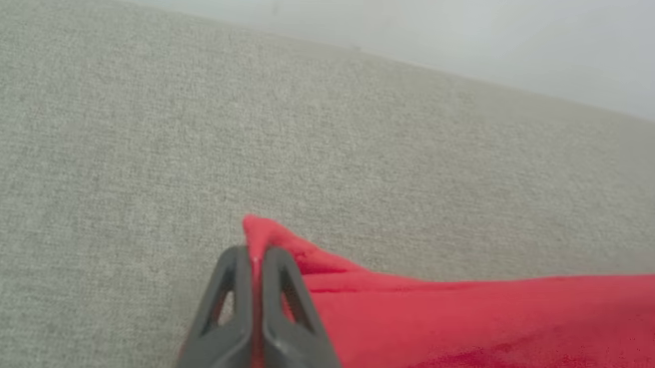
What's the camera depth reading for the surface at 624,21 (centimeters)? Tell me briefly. The distance from the camera to the surface at 624,21 is 53.5 centimeters.
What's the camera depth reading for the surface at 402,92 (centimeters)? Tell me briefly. The distance from the camera to the surface at 402,92 is 29.7 centimeters.
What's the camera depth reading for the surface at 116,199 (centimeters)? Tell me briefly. The distance from the camera to the surface at 116,199 is 16.4 centimeters.
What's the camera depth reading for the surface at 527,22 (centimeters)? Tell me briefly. The distance from the camera to the surface at 527,22 is 51.9 centimeters.
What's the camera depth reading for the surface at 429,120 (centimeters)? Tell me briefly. The distance from the camera to the surface at 429,120 is 28.3 centimeters.
